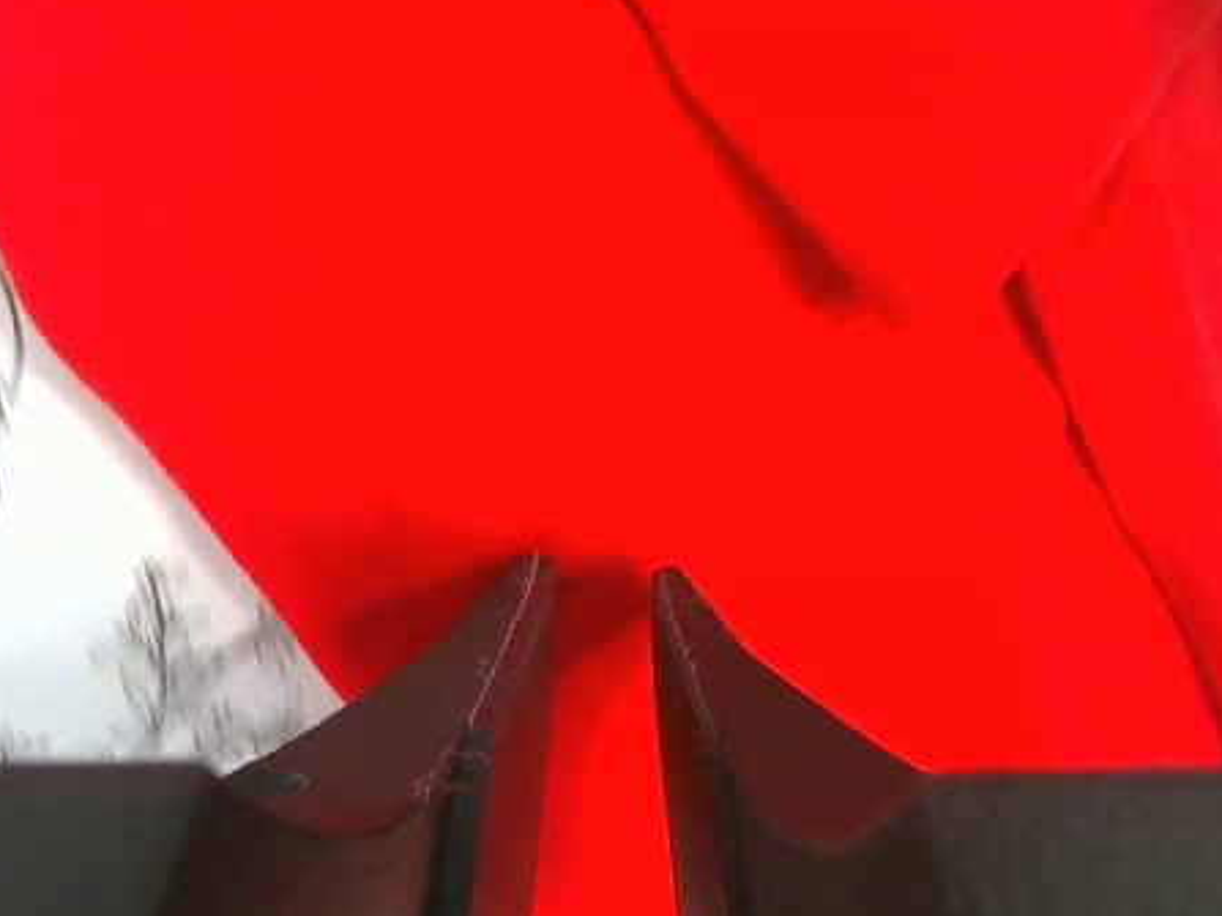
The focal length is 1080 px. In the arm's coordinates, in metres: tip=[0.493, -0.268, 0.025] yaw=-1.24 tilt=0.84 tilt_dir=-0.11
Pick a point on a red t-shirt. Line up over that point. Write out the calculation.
Red t-shirt: pixel (919, 225)
Spot straight below the gripper: (591, 583)
Offset right in the picture: about 0.043 m
Offset up in the picture: about 0.050 m
Picture right, in the arm's axes = (cos(yaw), sin(yaw)) = (cos(-1.24), sin(-1.24)) = (0.325, -0.946)
Picture up, in the arm's axes = (-sin(yaw), cos(yaw)) = (0.946, 0.325)
Move = offset right * picture right + offset up * picture up = 0.043 * (0.325, -0.946) + 0.050 * (0.946, 0.325) = (0.061, -0.024) m
Goal = tip + move = (0.493, -0.268) + (0.061, -0.024) = (0.554, -0.292) m
Length of the move = sqrt(0.061^2 + (-0.024)^2) = 0.066 m
Lined up before moving (within 0.02 m)? 0.066 >= 0.02, so no
